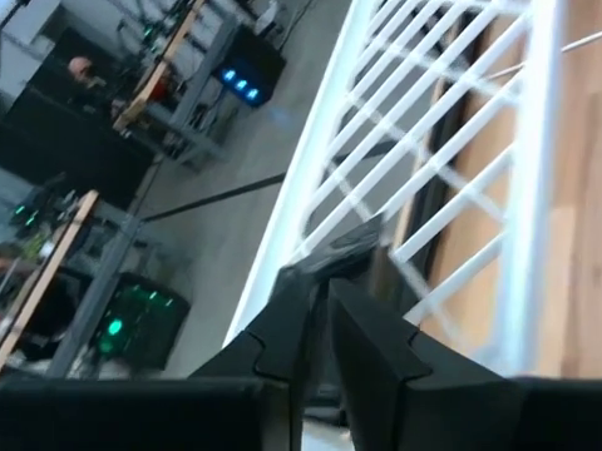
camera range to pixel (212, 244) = 2.9 meters
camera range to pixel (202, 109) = 3.7 meters
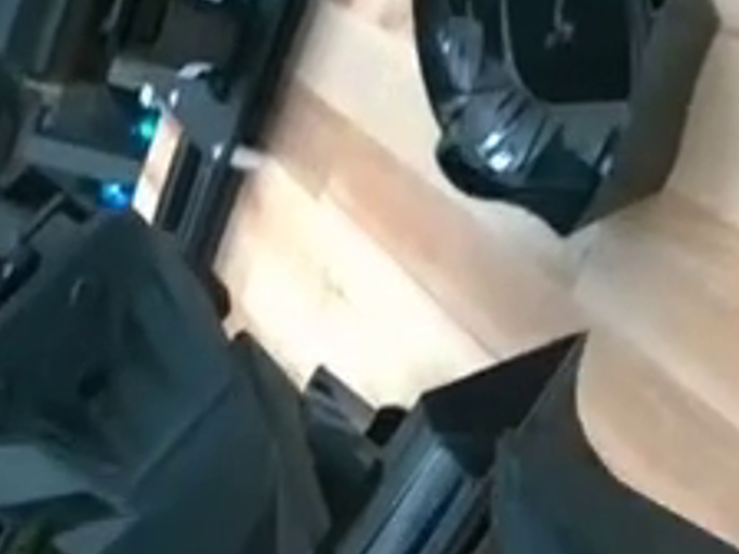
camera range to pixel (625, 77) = 0.3 meters
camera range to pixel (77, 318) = 0.2 meters
